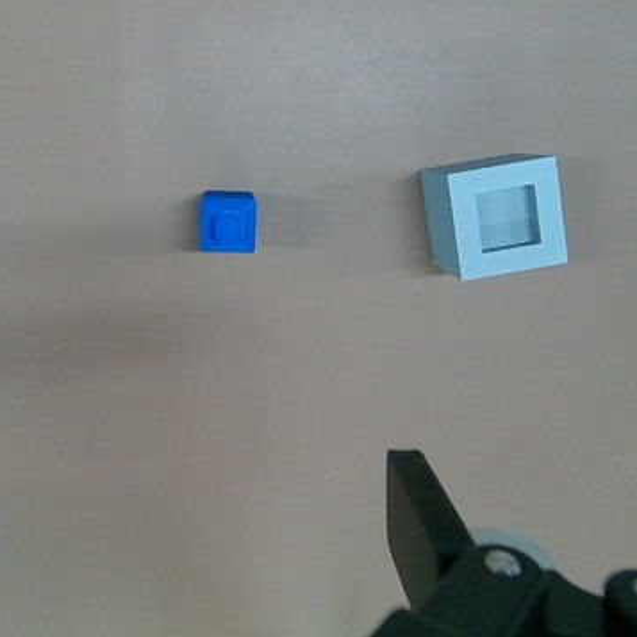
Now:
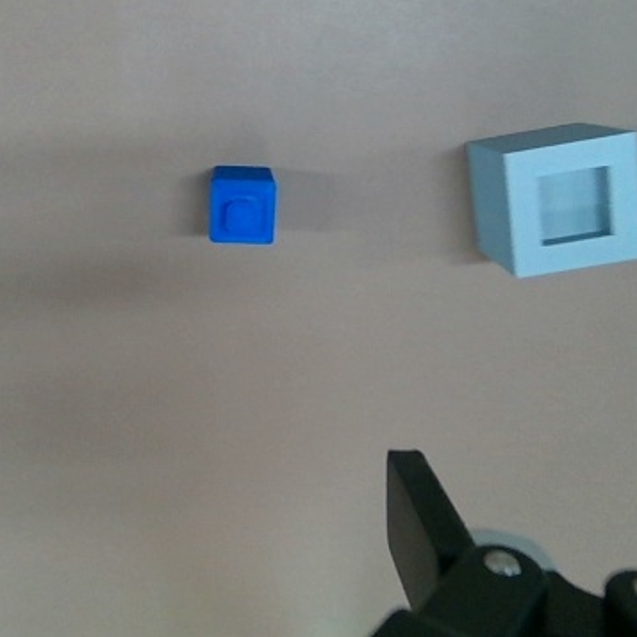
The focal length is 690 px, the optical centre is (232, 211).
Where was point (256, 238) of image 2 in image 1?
[240, 246]
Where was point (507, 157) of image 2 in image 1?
[450, 178]
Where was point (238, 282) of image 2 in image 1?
[224, 293]
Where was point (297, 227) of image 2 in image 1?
[276, 244]
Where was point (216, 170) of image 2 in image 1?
[206, 193]
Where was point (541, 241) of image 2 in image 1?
[482, 249]
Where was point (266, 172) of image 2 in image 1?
[249, 194]
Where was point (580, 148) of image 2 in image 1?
[509, 170]
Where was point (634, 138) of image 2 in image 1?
[553, 161]
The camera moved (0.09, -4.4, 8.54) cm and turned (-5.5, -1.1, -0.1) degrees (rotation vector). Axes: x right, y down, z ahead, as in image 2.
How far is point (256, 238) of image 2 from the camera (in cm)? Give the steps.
In image 1: (240, 246)
Lens distortion: small
With the camera's turn undone = (240, 246) rotated by (5.5, 1.1, 0.1) degrees = (253, 180)
Shift in y = 180 - 238 = -58 px
Pixels from centre = 180 - 211 = -31 px
Depth = (focal length * move down - pixels from centre * move ahead) / shift = (690 * (-4.4) - (-31) * 8.54) / (-58) = (-3036 - (-264.74)) / (-58) = -2771.26 / (-58) = 47.8 cm
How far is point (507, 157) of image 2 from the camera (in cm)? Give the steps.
In image 1: (450, 178)
Lens distortion: small
With the camera's turn undone = (450, 178) rotated by (5.5, 1.1, 0.1) degrees = (467, 111)
Shift in y = 111 - 157 = -46 px
Pixels from centre = 111 - 211 = -100 px
Depth = (focal length * move down - pixels from centre * move ahead) / shift = (690 * (-4.4) - (-100) * 8.54) / (-46) = (-3036 - (-854)) / (-46) = -2182 / (-46) = 47.4 cm
